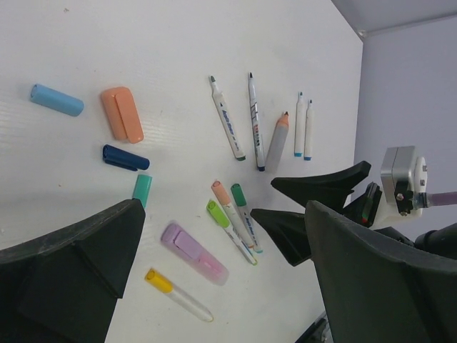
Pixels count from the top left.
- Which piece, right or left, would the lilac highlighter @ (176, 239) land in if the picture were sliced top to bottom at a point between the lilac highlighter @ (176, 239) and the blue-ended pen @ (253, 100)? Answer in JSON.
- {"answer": "left"}
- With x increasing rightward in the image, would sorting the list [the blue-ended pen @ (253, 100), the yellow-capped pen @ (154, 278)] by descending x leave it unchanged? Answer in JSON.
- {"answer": "yes"}
